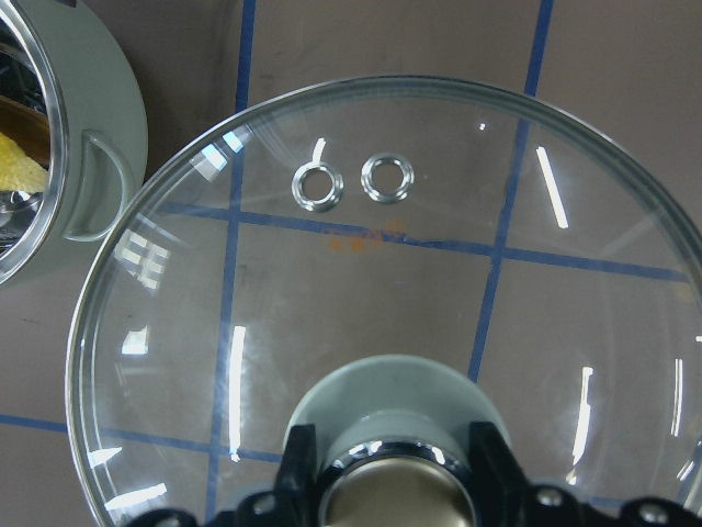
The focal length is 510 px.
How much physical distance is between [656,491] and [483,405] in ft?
1.160

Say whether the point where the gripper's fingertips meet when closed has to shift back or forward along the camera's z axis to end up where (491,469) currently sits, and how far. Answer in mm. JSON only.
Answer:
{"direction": "back", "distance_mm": 32}

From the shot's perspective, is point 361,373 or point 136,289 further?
point 136,289

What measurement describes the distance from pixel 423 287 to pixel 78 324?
0.279 m

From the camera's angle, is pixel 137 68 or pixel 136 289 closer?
pixel 136 289

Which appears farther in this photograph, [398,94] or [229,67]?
[229,67]

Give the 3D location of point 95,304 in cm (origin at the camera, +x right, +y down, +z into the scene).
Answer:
(-9.1, 1.5, 17.7)

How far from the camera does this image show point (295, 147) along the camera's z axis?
0.600ft

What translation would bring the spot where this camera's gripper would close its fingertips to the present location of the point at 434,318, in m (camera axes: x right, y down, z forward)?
(0.053, -0.012, 0.260)

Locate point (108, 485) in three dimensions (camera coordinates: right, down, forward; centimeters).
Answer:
(-9.5, 8.6, 19.3)

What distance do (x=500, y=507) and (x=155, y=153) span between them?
414mm

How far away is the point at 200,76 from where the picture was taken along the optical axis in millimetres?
427

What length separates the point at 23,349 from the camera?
1.613 feet

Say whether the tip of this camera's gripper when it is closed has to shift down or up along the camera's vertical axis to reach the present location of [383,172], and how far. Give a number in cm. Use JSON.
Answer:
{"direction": "up", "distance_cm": 9.7}

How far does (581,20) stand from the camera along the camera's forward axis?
0.406m

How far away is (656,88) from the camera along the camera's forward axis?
1.363ft

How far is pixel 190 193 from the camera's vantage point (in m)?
0.179

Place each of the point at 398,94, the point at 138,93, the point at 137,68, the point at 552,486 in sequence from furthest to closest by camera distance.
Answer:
the point at 137,68 → the point at 138,93 → the point at 398,94 → the point at 552,486

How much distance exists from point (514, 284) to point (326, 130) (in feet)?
1.038

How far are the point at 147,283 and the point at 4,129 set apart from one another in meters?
0.256

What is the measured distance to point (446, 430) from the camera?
143 mm

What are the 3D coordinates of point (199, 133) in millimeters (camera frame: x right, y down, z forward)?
(-137, -110, 439)

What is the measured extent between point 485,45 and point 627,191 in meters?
0.290

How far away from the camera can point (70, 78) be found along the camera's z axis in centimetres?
31.6

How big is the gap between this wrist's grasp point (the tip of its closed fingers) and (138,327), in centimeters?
10.9

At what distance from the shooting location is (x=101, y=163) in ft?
1.121

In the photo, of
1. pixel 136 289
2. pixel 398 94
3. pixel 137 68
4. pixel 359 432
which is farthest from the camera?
pixel 137 68
